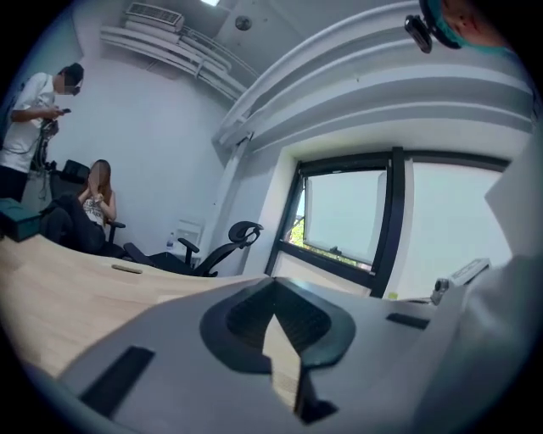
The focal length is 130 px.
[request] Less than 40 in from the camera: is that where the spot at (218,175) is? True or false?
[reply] False.
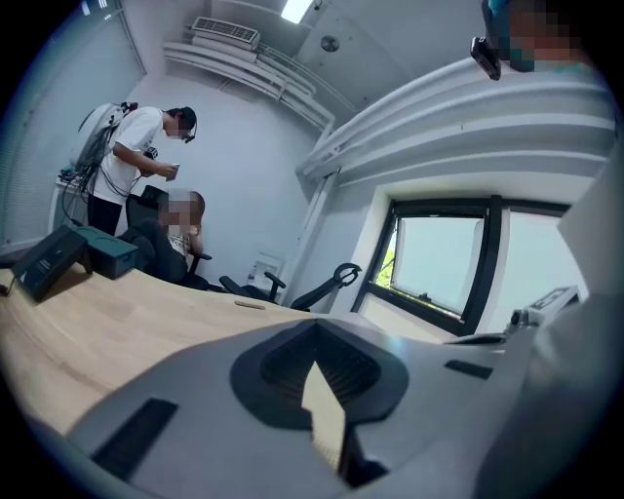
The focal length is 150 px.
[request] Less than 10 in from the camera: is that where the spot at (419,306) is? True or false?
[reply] False.
